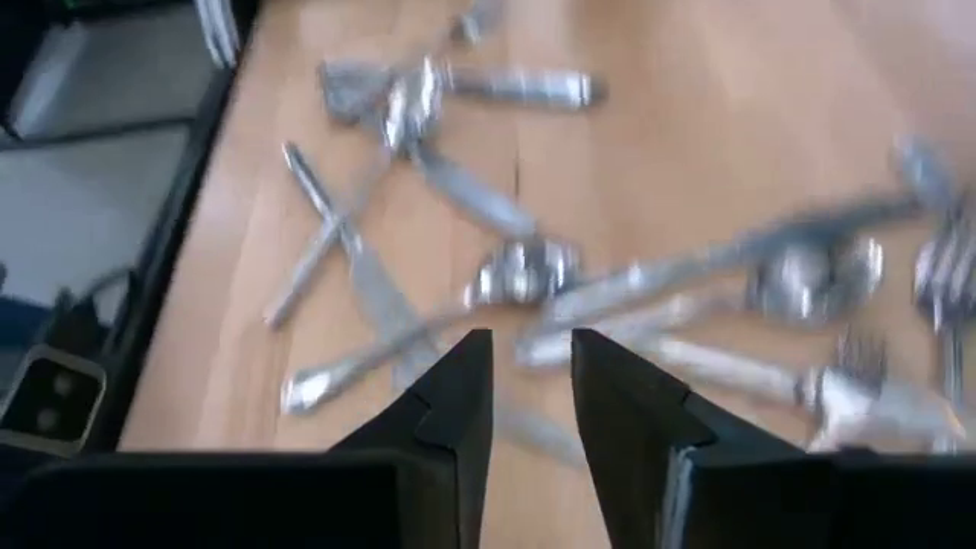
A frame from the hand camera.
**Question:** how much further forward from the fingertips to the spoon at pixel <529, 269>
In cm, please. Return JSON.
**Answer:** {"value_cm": 16.1}

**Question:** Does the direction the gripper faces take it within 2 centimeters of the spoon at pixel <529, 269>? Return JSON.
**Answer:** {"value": false}

